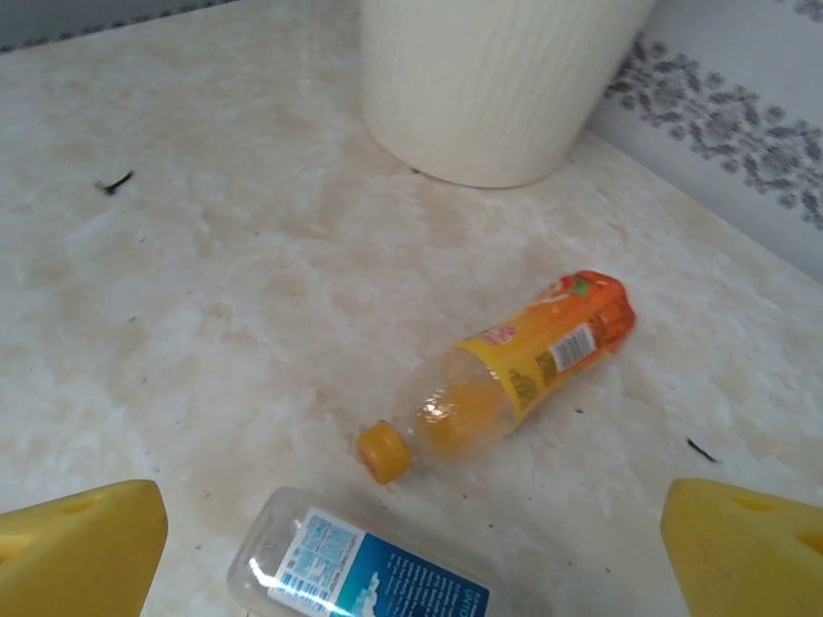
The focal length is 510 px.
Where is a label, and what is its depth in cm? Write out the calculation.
Location: (581, 318)
Endpoints: (530, 305), (579, 369)
Size in pixels = √((579 - 530)² + (369 - 305)²) = 81 px
Actual size ≈ 5.0 cm
Depth = focal length · actual size / size in pixels = 510 · 5.0 / 81 = 31.5 cm
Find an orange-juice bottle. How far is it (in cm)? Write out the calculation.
Location: (470, 395)
Endpoints: (469, 338), (523, 420)
Size in pixels = √((523 - 469)² + (420 - 338)²) = 98 px
Actual size ≈ 5.6 cm
Depth = focal length · actual size / size in pixels = 510 · 5.6 / 98 = 29.1 cm
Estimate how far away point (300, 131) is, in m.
0.473
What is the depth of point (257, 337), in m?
0.341
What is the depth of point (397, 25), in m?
0.373
